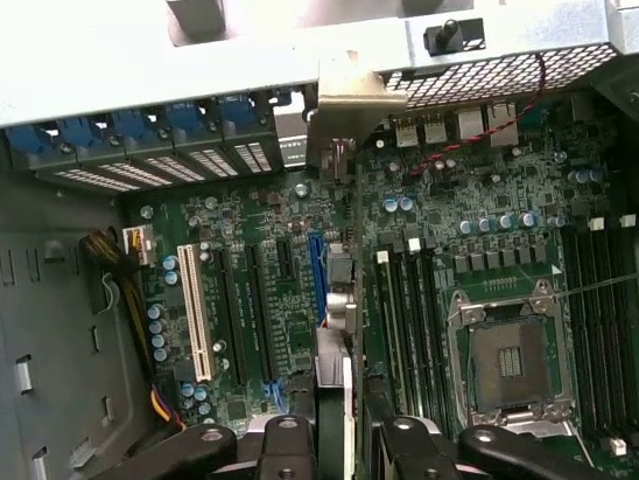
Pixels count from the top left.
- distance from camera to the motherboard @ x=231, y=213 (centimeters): 29.5
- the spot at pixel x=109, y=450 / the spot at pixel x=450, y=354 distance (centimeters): 21.0
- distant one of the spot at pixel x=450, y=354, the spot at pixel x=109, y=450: spot at pixel x=450, y=354
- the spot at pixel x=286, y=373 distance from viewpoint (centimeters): 29.6
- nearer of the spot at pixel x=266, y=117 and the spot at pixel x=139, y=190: spot at pixel x=266, y=117
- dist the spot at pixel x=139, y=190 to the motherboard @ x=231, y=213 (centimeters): 5.8
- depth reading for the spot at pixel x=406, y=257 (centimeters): 29.4
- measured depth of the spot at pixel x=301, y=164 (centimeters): 28.4
